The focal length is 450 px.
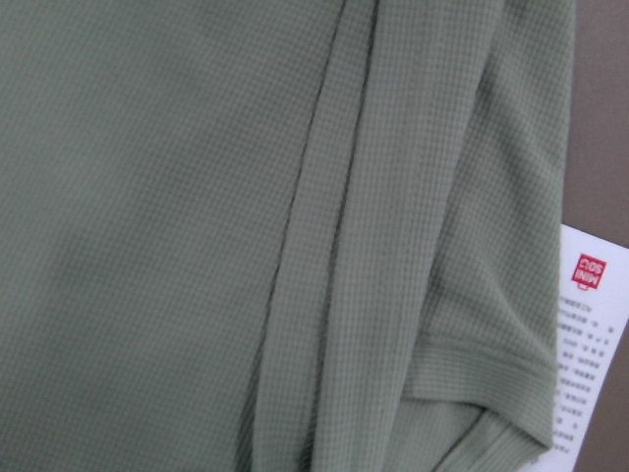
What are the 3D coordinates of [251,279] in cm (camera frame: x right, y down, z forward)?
(-2.1, 1.5, 14.7)

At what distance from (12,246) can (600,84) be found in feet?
0.671

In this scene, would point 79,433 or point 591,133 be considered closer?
point 79,433

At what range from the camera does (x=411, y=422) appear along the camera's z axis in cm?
15.3

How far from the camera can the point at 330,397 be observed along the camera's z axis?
146 mm

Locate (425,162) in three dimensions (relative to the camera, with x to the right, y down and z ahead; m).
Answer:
(0.035, -0.023, 0.147)

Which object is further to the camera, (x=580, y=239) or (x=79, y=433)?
(x=580, y=239)

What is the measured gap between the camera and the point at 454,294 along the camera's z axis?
0.153 metres

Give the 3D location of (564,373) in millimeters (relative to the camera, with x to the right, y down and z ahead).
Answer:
(89, 50, 163)

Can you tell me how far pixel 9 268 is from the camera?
0.140 m

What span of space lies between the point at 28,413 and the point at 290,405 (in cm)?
8.1

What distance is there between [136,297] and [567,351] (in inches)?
5.91

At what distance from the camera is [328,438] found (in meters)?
0.146

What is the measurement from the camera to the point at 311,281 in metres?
0.148

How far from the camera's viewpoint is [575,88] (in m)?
0.161

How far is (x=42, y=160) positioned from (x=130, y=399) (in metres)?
0.079

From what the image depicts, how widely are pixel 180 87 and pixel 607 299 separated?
165 mm

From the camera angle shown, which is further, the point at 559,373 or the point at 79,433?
the point at 559,373

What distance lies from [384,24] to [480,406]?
5.18 inches

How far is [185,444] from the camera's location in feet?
0.471

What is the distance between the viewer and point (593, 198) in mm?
162
